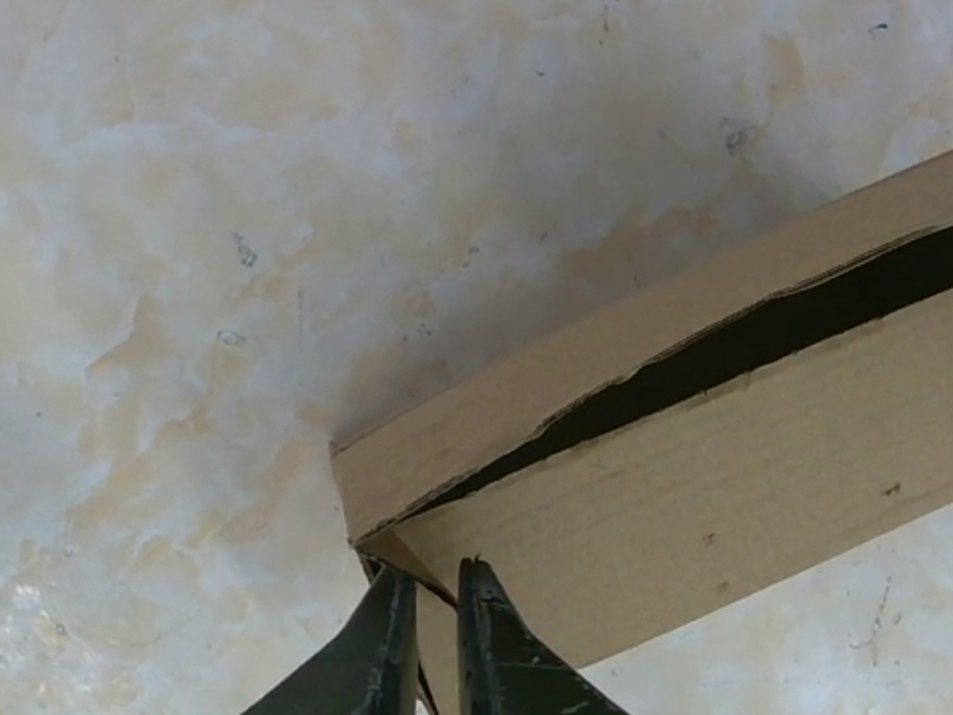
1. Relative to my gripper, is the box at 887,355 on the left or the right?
right
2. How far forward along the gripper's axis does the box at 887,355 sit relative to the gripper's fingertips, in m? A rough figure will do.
0.06
